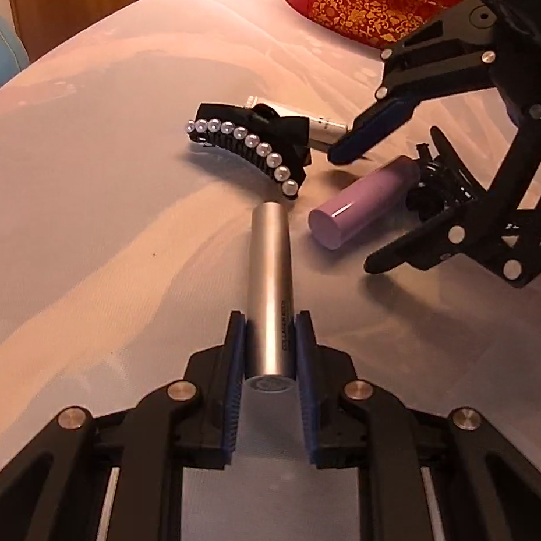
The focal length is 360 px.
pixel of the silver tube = column 271, row 285
